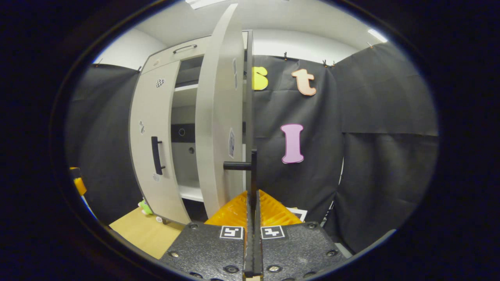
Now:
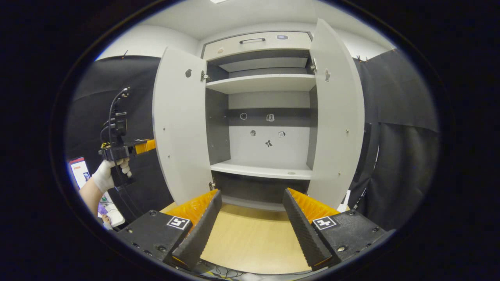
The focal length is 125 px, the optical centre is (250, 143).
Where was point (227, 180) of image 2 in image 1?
hidden
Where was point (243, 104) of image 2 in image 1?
[184, 118]
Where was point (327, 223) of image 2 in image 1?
on the gripper
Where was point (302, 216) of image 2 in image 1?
on the gripper
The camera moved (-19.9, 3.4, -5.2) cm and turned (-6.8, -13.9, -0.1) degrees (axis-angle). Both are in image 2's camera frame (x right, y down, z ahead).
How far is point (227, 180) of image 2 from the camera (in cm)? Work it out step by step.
In image 1: hidden, so can't triangulate
Depth by eye ≈ 76.7 cm
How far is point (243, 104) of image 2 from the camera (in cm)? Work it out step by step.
In image 1: (184, 118)
Lens distortion: too large to triangulate
Depth by eye ≈ 77.9 cm
